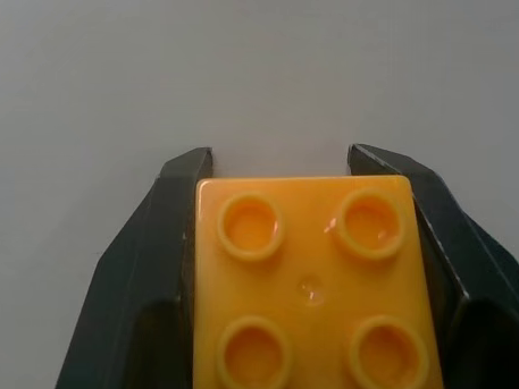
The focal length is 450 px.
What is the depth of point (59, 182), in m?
0.102
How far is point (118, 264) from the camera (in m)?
0.063
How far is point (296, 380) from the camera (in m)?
0.061
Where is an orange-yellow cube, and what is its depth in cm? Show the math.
Position in the image: (312, 303)
Edges: (195, 287), (425, 287)
Apparent size = 425 − 195 = 230 px
True size ≈ 3.3 cm
Depth = focal length × true size ÷ apparent size = 450 × 3.3 ÷ 230 = 6.5 cm
